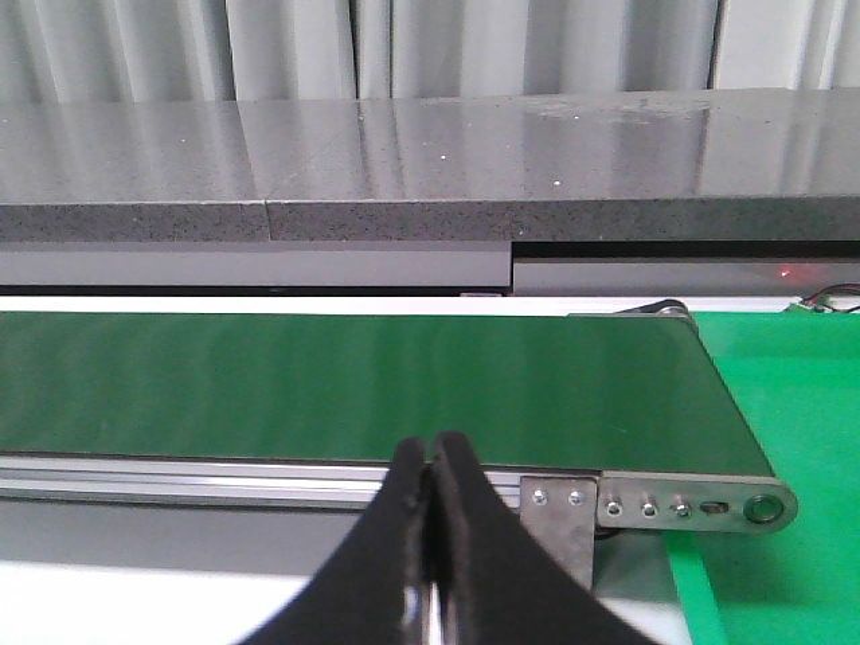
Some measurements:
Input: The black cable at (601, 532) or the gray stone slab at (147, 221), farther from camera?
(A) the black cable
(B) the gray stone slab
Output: B
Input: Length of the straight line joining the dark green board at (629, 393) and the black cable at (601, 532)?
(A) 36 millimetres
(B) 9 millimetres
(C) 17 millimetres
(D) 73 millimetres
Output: D
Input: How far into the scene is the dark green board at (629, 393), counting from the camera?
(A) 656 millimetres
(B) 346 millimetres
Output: B
